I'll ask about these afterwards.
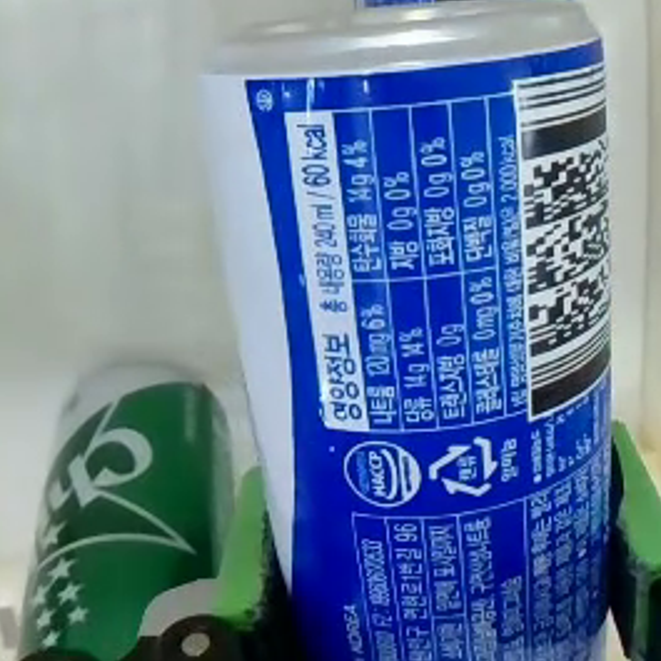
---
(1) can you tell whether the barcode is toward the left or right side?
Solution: right
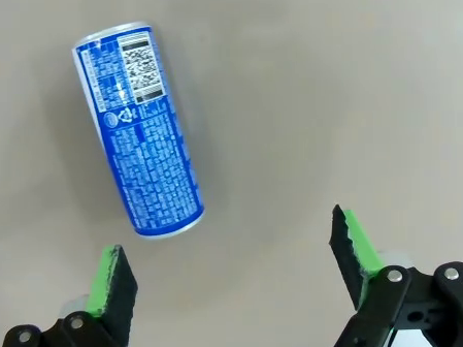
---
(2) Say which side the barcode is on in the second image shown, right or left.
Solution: left
